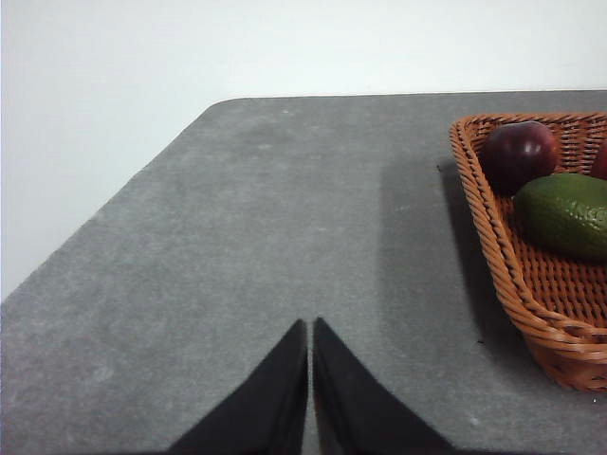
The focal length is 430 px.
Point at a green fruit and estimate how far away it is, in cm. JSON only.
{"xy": [560, 208], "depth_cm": 28.8}
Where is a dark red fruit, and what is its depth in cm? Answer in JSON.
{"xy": [517, 155], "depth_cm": 35.5}
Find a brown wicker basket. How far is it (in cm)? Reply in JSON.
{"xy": [551, 294], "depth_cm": 27.6}
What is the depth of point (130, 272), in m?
0.34
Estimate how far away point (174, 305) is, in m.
0.30
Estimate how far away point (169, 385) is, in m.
0.25
